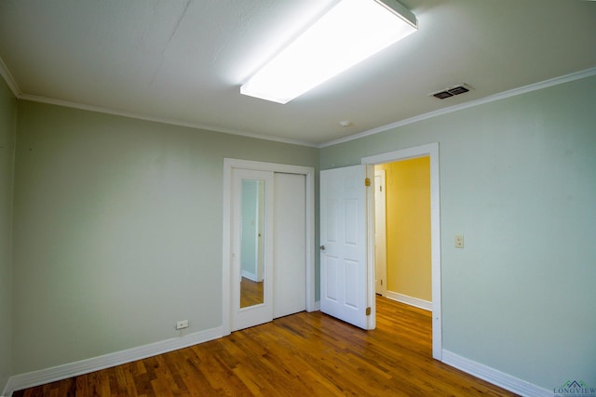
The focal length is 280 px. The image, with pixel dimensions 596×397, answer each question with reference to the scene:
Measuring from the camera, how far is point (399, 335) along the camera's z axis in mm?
3258

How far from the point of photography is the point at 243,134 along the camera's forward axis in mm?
3484

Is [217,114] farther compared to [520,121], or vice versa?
[217,114]

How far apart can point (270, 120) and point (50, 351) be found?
9.40ft

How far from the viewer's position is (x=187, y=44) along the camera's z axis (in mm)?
1631

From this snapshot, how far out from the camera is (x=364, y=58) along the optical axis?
1630 mm

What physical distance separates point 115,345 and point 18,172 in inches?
67.9

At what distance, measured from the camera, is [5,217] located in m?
2.13

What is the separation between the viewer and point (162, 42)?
1.62 meters

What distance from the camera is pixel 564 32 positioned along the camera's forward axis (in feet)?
4.93

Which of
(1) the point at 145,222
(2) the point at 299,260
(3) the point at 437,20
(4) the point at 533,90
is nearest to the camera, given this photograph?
(3) the point at 437,20

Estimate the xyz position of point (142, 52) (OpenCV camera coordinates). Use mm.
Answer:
(-949, -895, 1729)

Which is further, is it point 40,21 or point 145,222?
point 145,222

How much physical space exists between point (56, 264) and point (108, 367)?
3.45 feet

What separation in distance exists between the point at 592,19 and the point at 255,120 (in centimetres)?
252

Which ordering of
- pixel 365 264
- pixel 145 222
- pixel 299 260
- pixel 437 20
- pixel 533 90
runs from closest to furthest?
pixel 437 20 < pixel 533 90 < pixel 145 222 < pixel 365 264 < pixel 299 260

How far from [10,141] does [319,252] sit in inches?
135

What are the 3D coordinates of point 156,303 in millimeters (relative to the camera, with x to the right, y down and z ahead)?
(-1434, 1070, 2869)

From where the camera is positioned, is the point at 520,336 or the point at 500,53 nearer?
the point at 500,53

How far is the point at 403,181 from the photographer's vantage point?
4.55m

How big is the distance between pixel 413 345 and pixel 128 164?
137 inches

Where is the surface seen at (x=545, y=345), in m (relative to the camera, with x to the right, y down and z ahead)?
(1.83, 1.09, 2.09)

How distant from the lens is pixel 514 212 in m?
2.27
